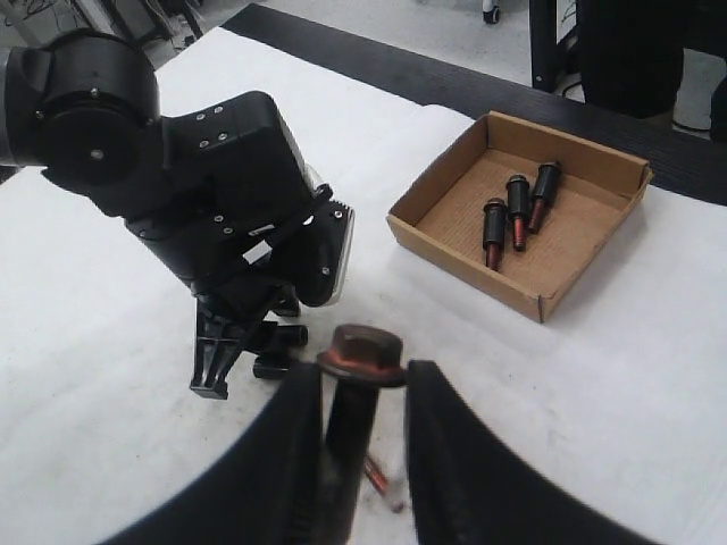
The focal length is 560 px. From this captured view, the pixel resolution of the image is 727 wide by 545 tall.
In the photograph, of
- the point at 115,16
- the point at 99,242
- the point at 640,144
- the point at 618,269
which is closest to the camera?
the point at 618,269

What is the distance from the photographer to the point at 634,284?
427 mm

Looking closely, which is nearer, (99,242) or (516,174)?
(516,174)

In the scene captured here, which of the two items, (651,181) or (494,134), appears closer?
(651,181)

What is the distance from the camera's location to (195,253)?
333 mm

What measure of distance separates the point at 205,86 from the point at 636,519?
685mm

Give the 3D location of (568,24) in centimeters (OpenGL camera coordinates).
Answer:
(61.5, 67.3, -169.5)

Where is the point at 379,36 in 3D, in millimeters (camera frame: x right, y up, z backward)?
(53, 745, -1980)

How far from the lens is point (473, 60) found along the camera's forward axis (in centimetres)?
177.0

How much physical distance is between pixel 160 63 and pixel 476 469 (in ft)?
7.998

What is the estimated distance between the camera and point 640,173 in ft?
1.470

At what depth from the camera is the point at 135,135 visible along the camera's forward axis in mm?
269

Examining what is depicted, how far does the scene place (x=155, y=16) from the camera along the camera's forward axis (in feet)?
7.592

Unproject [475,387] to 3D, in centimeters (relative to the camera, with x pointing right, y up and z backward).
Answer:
(8.1, -10.4, -41.1)

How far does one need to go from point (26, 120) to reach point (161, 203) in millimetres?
75

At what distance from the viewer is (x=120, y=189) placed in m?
0.289

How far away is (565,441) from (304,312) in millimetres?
231

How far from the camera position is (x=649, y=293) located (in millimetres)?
420

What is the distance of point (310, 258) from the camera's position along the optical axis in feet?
1.155

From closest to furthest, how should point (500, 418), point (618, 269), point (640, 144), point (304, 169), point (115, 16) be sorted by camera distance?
point (304, 169) → point (500, 418) → point (618, 269) → point (640, 144) → point (115, 16)

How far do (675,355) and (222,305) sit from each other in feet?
1.025

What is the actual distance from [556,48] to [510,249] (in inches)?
48.69

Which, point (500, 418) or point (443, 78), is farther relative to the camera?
point (443, 78)
